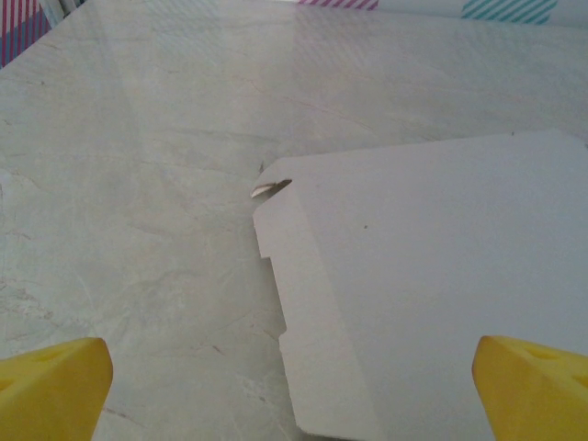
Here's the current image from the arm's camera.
> The point at <22, 72> or the point at <399, 134>: which one is nearer the camera? Format: JSON
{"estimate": "point at <399, 134>"}
> Compute the depth of the point at <536, 327> in camera coordinates. Measure in centimeters. No need to be exact. Format: JSON
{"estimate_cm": 16}
> Let me know whether the point at <310, 153> is farther from the camera than 30 cm. Format: JSON
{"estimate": false}
> What is the distance between the camera and the point at <530, 286> in centimeters? No need to be exact. Format: JSON
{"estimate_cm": 17}
> What distance separates the point at <519, 200> from the camera in centimeters? No need to be exact. Format: JSON
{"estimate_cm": 21}
> how far away is the point at <511, 62> from the camera in this shot
Measure in centimeters. No need to be exact. Format: JSON
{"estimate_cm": 31}
